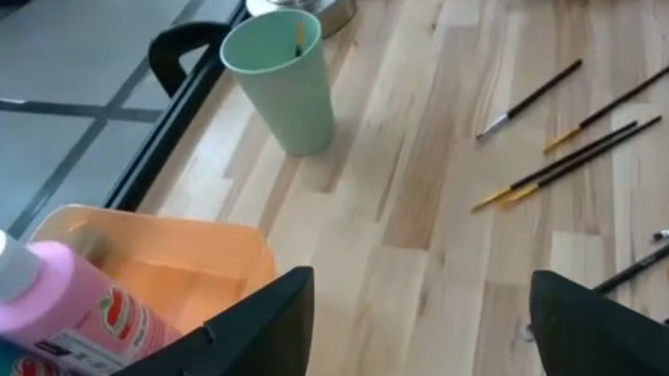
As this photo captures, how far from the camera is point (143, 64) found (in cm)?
227.3

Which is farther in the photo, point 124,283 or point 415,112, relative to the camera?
point 415,112

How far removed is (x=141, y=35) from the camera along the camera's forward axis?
8.029ft

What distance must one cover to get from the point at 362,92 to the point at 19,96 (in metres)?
2.39

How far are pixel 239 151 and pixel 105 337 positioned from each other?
24.5cm

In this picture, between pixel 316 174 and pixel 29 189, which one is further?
pixel 29 189

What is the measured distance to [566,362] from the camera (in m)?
0.08

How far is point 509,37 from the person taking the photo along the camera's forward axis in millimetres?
487

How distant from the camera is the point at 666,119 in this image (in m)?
0.37

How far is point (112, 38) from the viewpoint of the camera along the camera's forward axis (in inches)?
98.57

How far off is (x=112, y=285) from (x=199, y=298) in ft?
0.36

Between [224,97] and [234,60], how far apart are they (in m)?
0.14

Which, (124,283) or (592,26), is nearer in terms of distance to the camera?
(124,283)

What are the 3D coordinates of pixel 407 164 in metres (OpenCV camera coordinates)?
(0.065, -0.020, 0.411)

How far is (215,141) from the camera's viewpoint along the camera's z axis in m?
0.49

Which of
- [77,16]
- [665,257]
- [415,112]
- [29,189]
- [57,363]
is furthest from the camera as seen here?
[77,16]

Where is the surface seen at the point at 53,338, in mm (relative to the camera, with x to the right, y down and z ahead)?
(-136, 74, 237)

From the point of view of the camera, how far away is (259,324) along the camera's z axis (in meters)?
0.08

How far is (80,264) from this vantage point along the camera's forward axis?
9.81 inches

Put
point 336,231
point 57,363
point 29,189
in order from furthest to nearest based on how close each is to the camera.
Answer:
point 29,189 > point 336,231 > point 57,363

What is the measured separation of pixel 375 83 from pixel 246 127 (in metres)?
0.14

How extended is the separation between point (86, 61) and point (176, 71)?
7.024ft

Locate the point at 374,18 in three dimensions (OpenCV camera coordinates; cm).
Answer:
(4.8, -19.9, 56.5)
